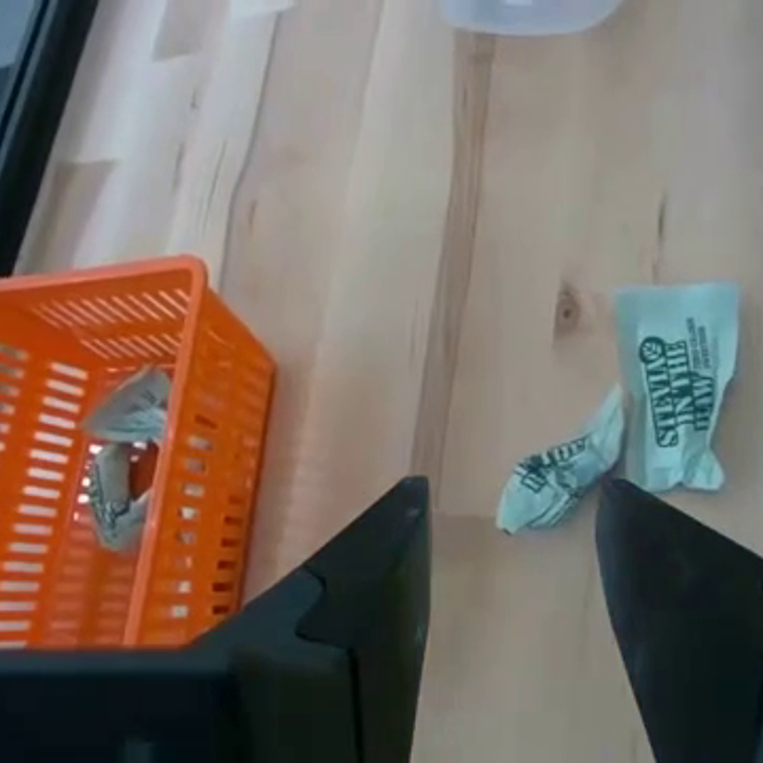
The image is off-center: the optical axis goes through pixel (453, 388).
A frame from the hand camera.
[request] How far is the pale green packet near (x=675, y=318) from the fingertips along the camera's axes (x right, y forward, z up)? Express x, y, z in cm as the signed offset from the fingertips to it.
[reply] (5.5, 9.1, 3.9)
